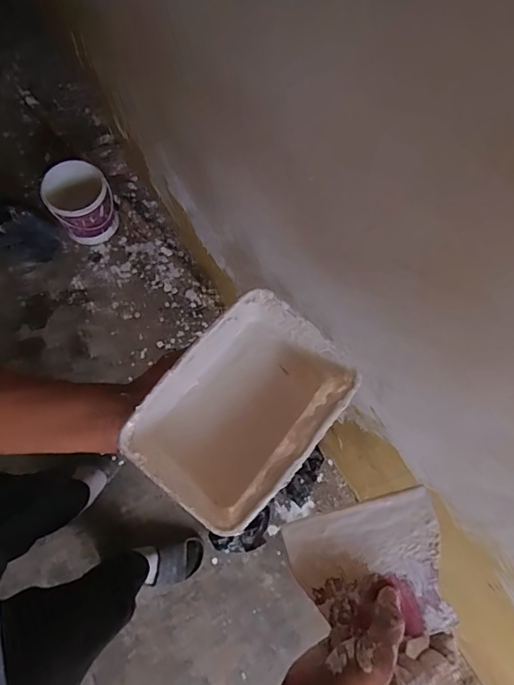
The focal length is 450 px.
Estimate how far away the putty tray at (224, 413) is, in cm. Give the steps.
Edge pixels: (315, 328), (167, 494)
True span ≈ 19.0 cm
Apparent span = √((315 - 167)² + (494 - 328)²) = 222 px
Depth = focal length · true span / apparent span = 450 · 19.0 / 222 = 38.5 cm
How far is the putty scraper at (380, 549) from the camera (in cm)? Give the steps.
Edge pixels: (292, 571), (439, 531)
True span ≈ 12.2 cm
Apparent span = √((439 - 292)² + (571 - 531)²) = 152 px
Depth = focal length · true span / apparent span = 450 · 12.2 / 152 = 36.1 cm
